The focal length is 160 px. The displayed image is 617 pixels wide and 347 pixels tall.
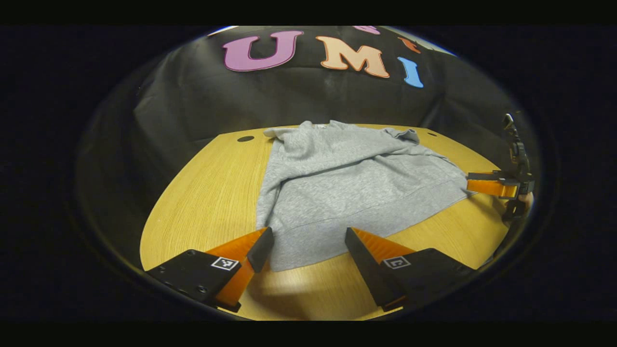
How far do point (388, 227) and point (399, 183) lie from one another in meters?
0.102

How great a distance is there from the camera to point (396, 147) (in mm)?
334

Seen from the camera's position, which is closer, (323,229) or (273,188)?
(323,229)

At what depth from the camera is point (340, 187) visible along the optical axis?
22.0 cm

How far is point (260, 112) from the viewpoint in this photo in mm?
561

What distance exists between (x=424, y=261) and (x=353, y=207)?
12.8cm

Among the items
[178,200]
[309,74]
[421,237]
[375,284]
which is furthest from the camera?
[309,74]

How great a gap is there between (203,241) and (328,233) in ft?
0.489

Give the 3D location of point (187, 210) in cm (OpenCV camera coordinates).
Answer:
(-19.0, 5.8, 18.2)

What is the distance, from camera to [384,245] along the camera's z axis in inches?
3.79

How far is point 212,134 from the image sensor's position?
541mm

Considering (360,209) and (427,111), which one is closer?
(360,209)

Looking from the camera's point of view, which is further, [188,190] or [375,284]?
[188,190]

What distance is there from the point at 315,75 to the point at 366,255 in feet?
2.266

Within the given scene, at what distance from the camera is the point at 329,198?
0.661 feet

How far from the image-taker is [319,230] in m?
0.156

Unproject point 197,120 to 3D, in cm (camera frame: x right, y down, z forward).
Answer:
(-44.7, -25.9, 45.9)

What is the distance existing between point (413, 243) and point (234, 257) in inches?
7.06

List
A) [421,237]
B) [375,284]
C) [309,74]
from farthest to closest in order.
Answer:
[309,74] → [421,237] → [375,284]

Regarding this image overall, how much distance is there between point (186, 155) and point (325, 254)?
70.1 centimetres

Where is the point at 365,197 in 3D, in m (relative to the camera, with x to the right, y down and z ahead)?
(0.078, 0.032, 0.200)

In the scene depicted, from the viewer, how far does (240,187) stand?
0.239 meters

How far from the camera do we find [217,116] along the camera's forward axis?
49.5 cm
